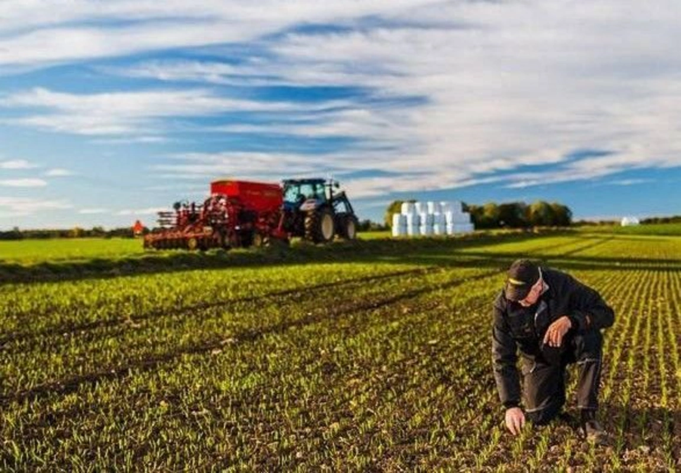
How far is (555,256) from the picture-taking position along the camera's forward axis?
123ft

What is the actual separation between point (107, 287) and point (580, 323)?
1495cm

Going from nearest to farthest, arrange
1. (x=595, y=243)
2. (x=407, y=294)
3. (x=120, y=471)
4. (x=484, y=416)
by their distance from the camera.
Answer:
(x=120, y=471) < (x=484, y=416) < (x=407, y=294) < (x=595, y=243)

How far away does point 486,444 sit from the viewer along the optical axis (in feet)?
22.6

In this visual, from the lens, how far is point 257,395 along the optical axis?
8523 millimetres

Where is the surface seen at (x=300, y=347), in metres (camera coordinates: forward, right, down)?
(11.32, -0.56, 1.58)

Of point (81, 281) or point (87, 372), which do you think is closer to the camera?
point (87, 372)

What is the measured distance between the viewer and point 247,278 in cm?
2202

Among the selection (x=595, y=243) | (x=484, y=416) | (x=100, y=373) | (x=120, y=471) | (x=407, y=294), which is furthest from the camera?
(x=595, y=243)

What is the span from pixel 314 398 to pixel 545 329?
2.66 meters

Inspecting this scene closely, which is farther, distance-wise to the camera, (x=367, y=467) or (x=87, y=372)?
(x=87, y=372)

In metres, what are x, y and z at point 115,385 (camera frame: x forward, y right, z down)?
(9.01, -2.55, 1.69)

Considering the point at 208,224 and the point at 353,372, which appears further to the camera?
the point at 208,224

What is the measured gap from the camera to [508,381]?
7.06 m

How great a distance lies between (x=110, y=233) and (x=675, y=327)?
1817 inches

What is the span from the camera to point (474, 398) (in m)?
8.52

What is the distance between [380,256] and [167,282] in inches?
582

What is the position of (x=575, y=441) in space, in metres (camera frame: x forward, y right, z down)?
(7.01, 2.07, 1.80)

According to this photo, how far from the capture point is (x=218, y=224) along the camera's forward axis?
3241 centimetres

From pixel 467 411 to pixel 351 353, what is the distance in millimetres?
3188

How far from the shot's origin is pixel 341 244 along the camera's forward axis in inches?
1423

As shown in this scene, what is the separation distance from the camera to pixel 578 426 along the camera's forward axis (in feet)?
24.3

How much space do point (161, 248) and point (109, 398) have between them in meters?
25.9
